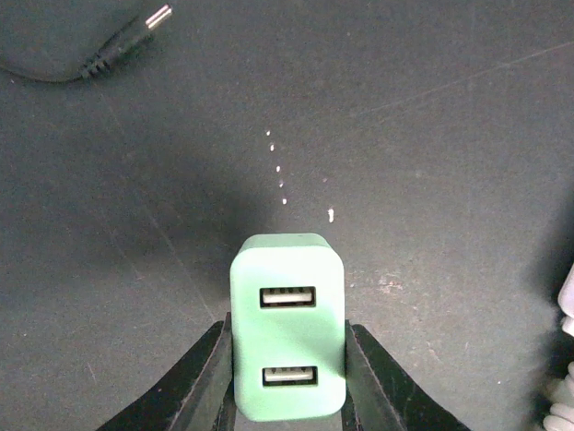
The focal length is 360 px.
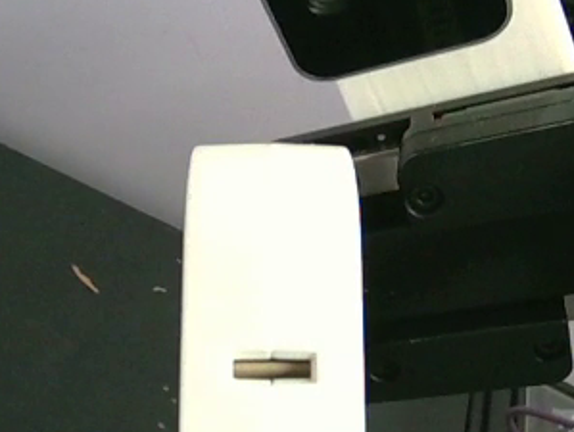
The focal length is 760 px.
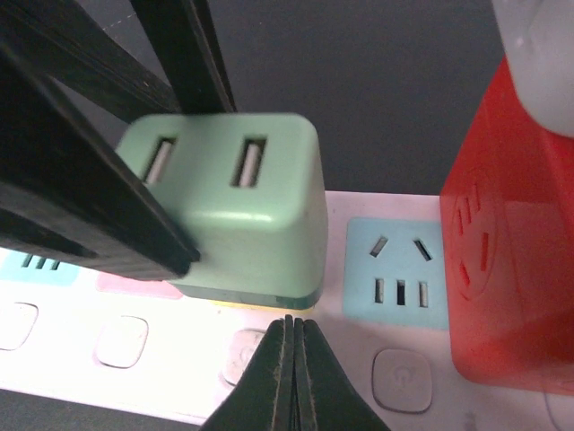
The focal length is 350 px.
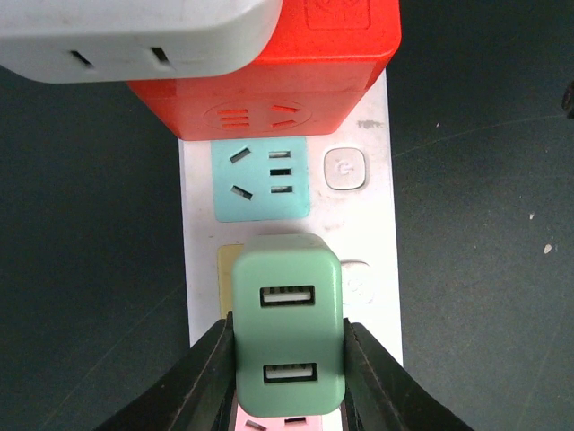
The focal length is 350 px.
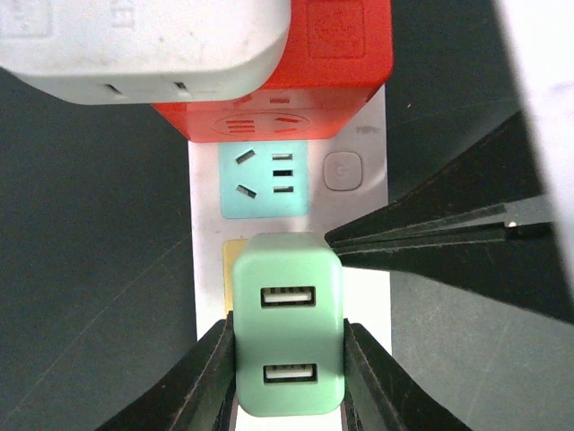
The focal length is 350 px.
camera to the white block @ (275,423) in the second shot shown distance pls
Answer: Its depth is about 7.5 centimetres.
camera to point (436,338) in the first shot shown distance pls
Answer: 17.2 centimetres from the camera.
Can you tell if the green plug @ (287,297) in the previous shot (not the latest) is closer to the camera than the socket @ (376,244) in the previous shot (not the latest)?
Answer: Yep
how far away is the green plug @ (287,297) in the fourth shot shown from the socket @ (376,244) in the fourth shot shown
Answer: About 5.8 centimetres apart.
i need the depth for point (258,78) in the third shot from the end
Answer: 20.5 centimetres, roughly.
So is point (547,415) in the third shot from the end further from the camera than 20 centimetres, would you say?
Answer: Nope
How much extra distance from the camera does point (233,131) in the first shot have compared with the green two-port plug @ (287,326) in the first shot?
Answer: Something like 5.4 centimetres.
